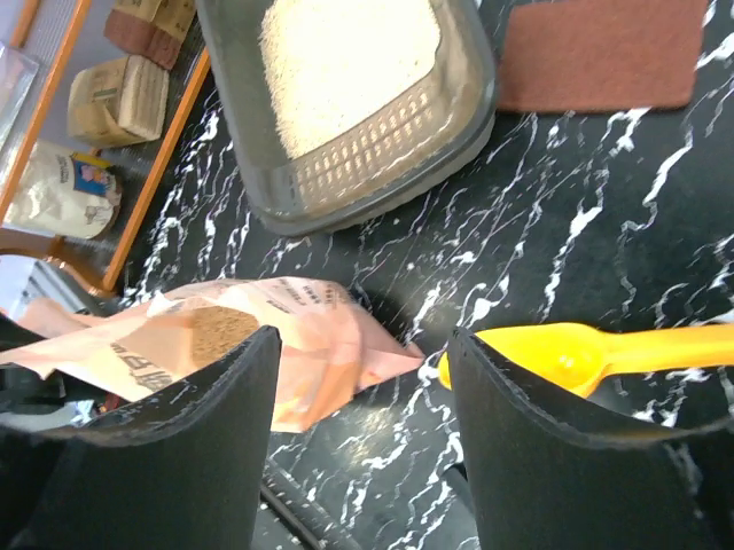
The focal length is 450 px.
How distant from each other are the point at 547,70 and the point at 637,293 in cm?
20.4

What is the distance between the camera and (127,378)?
0.248 m

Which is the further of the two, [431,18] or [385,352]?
[431,18]

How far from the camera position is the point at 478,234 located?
40.7 cm

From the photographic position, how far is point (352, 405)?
17.56 inches

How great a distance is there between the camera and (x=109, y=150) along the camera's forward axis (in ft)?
2.232

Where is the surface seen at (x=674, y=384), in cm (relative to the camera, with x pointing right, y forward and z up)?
(21.9, 32.1, -7.6)

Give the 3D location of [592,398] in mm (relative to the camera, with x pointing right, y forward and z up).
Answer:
(171, 346, -92)

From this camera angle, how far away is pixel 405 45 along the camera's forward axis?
44.3 centimetres

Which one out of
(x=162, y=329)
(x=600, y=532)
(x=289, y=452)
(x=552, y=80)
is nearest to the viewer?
(x=600, y=532)

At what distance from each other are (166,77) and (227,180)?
19.7 cm

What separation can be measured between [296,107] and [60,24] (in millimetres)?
305

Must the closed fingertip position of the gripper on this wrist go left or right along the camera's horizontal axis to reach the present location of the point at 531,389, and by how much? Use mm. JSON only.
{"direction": "right", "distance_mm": 35}

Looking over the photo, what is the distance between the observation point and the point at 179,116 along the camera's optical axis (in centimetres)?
60.5

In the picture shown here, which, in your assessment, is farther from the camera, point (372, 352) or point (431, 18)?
point (431, 18)

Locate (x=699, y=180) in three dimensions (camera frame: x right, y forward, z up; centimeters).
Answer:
(24.4, 33.1, 7.4)

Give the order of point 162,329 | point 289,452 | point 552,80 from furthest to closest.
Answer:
point 289,452, point 552,80, point 162,329

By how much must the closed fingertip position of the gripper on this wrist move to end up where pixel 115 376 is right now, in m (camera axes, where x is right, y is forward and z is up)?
(-0.139, 0.096, -0.034)

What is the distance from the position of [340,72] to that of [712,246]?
1.224 feet

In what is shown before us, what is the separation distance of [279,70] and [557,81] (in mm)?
317

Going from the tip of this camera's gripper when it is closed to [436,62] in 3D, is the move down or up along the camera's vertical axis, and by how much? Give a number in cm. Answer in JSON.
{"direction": "up", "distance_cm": 19.1}

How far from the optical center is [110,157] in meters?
0.677

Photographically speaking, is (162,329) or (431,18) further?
(431,18)

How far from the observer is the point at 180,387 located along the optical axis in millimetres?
94

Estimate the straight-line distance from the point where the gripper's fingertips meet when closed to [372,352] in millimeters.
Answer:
208

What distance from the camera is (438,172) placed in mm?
392

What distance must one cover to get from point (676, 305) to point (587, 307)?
0.059m
